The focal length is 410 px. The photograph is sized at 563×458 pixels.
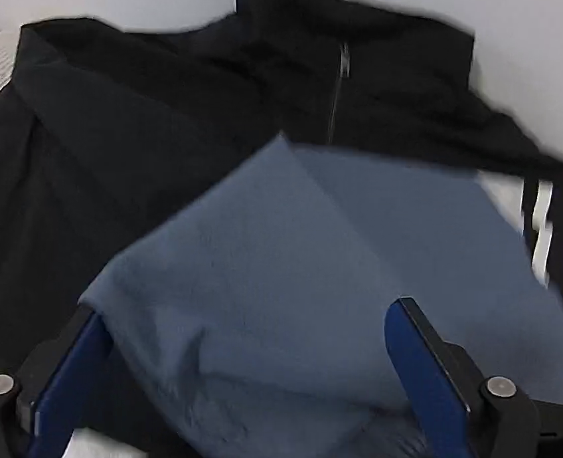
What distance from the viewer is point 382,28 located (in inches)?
11.06

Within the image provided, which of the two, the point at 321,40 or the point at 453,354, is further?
the point at 321,40

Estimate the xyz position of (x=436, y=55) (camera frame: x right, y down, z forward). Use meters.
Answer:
(0.120, -0.128, 0.275)

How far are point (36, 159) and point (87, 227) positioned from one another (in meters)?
0.069

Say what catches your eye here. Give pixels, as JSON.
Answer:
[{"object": "blue sleeve", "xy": [309, 272]}]

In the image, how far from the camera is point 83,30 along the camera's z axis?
0.864ft

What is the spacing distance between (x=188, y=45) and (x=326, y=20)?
11.1 centimetres

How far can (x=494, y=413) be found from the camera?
0.068 m

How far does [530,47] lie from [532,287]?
0.202 meters

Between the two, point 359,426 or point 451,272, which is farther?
point 451,272

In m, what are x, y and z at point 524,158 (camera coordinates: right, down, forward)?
(0.204, -0.053, 0.294)

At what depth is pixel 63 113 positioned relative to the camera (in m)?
0.228

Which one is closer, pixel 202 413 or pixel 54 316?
pixel 202 413

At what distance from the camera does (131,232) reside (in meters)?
0.205

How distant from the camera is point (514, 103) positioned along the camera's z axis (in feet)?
1.031

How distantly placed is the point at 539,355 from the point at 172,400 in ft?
0.626

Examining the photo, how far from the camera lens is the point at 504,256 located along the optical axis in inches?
9.18

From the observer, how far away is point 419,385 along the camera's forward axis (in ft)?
0.290
